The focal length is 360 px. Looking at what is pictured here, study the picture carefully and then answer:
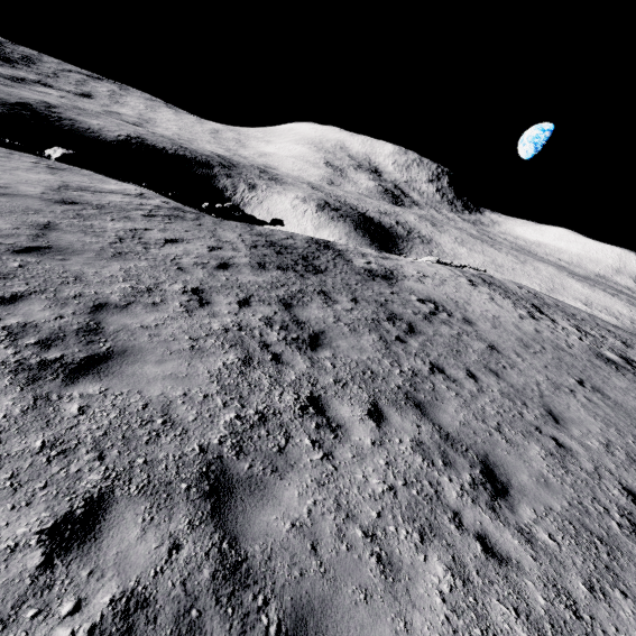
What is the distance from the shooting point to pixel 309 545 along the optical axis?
3.40 meters

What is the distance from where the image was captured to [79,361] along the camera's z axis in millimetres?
4740

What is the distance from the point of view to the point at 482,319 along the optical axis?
1486 centimetres

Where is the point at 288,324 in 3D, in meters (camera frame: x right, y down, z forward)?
(-0.64, 0.15, 8.06)

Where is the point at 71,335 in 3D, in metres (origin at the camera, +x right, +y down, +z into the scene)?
(-3.46, 0.25, 5.17)

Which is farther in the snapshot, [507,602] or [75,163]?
[75,163]

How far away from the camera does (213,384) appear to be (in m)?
5.26

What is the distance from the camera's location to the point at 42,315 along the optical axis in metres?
5.37

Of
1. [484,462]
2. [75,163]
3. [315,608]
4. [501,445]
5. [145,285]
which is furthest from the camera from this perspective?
[75,163]

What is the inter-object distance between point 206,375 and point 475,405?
5385 mm

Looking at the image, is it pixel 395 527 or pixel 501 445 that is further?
pixel 501 445

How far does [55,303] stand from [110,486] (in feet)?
12.5

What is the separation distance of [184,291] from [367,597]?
6575 millimetres

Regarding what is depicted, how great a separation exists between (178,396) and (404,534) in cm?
316

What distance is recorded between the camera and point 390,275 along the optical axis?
16.9 metres

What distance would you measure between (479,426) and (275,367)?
396 centimetres

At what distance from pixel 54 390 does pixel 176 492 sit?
1.94 metres

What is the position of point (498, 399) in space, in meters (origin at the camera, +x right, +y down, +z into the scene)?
(4.10, 1.86, 8.01)

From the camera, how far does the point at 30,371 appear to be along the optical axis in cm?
430

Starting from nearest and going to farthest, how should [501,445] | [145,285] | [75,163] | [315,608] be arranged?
[315,608]
[501,445]
[145,285]
[75,163]

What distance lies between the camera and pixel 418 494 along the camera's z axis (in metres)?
4.52

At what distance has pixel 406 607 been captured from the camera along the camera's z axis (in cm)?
315

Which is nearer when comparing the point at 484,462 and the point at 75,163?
the point at 484,462
